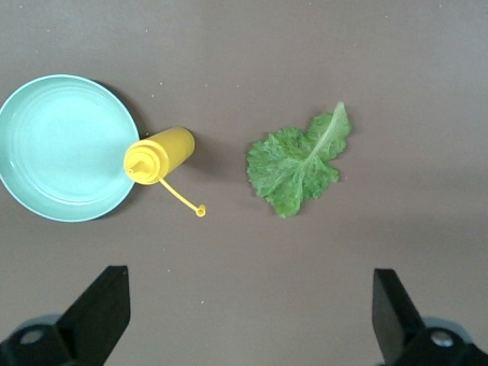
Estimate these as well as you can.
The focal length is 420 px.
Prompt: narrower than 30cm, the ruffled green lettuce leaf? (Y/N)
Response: Y

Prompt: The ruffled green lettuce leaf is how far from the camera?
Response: 55.6cm

